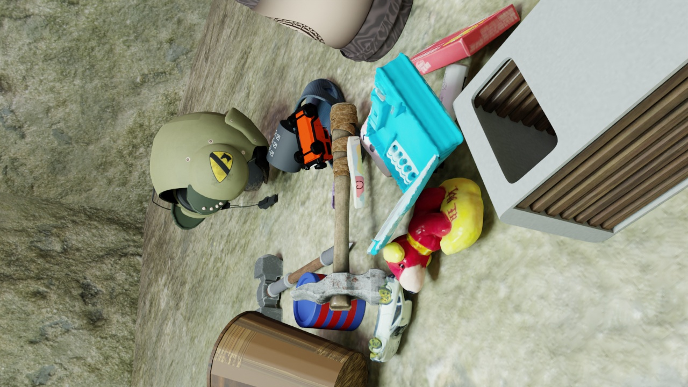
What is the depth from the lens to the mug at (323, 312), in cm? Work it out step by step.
Opposite edges: (293, 302), (365, 302)
Actual size across the view: about 10.4 cm
Size in the image = 365 - 293 = 72 px
Focal length: about 490 px
Distance = focal length * actual size / size in the image = 490 * 10.4 / 72 = 70.8 cm
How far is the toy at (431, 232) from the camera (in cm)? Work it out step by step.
Opposite edges: (389, 268), (480, 188)
Actual size across the view: about 13.1 cm
Size in the image = sqrt((480 - 389)^2 + (268 - 188)^2) = 121 px
Distance = focal length * actual size / size in the image = 490 * 13.1 / 121 = 53.0 cm
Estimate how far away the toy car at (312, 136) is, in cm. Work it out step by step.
Opposite edges: (304, 104), (316, 169)
Actual size across the view: about 10.2 cm
Size in the image = sqrt((316 - 304)^2 + (169 - 104)^2) = 66 px
Distance = focal length * actual size / size in the image = 490 * 10.2 / 66 = 75.7 cm
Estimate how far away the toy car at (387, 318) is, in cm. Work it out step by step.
Opposite edges: (396, 279), (379, 362)
Actual size across the view: about 10.0 cm
Size in the image = sqrt((396 - 379)^2 + (362 - 279)^2) = 85 px
Distance = focal length * actual size / size in the image = 490 * 10.0 / 85 = 57.6 cm
